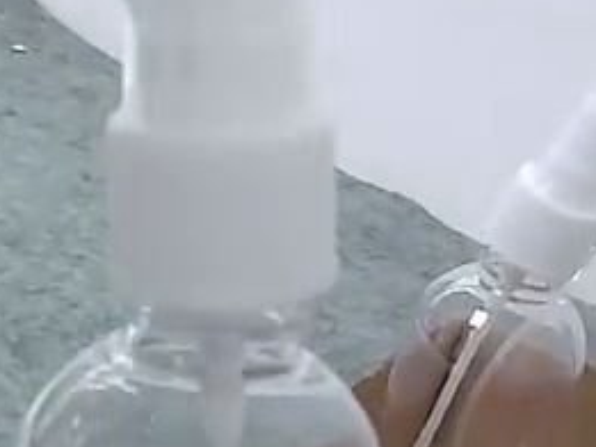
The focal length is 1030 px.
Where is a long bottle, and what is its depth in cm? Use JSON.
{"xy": [487, 372], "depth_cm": 25.3}
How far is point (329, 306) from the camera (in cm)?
41.6
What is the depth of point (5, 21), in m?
0.634
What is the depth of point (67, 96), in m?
0.556
